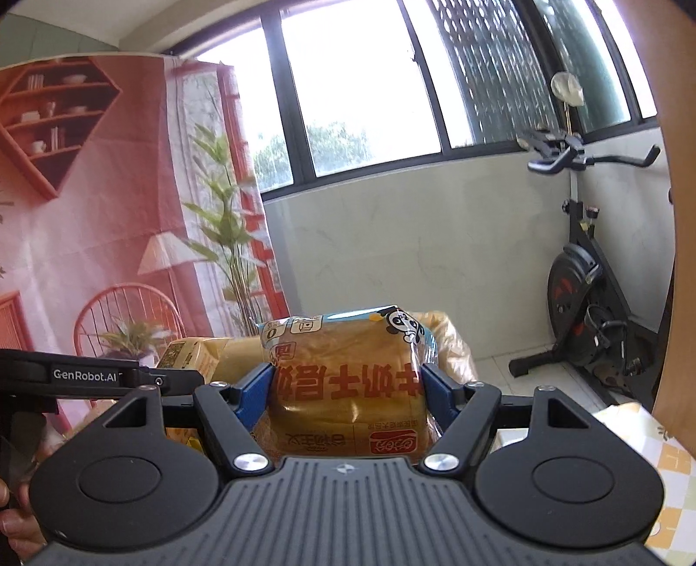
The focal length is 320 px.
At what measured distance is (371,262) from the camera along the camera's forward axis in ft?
4.961

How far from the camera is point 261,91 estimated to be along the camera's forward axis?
1.529 metres

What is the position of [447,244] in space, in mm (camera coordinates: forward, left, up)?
(1435, -468, 204)

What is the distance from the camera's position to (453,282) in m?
1.467

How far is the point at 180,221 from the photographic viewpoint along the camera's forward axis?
1033mm

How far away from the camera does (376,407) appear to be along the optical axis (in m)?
0.114

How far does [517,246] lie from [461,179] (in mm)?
411

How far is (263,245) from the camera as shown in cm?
133.2

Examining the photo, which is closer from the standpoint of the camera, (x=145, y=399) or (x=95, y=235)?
(x=145, y=399)

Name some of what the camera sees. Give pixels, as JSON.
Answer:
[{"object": "box", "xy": [453, 343]}, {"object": "bread loaf", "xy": [344, 383]}, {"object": "yellow-orange snack packet", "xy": [191, 355]}]

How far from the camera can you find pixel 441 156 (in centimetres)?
144.6

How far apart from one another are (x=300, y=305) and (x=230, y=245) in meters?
0.534

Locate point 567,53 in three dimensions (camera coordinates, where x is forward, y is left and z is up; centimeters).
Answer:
(103.3, -114.5, 121.1)

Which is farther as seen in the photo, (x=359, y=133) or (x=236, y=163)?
(x=359, y=133)

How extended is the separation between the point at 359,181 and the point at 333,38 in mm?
905

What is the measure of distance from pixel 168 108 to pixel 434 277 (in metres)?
1.366

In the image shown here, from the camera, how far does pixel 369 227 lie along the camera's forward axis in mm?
1480

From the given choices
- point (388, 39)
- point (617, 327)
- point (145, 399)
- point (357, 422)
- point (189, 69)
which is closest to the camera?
point (145, 399)
